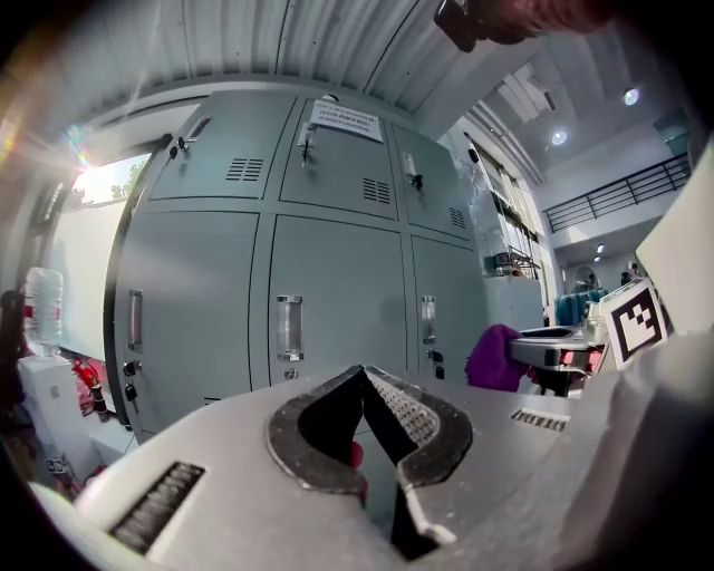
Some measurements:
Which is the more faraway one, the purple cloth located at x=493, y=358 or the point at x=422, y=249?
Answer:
The point at x=422, y=249
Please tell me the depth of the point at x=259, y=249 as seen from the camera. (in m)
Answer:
0.256 meters
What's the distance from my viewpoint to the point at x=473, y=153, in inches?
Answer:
65.6 inches
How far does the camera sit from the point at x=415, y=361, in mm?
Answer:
330 millimeters
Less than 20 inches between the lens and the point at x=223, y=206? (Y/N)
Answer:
Y
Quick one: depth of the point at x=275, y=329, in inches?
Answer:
9.7 inches
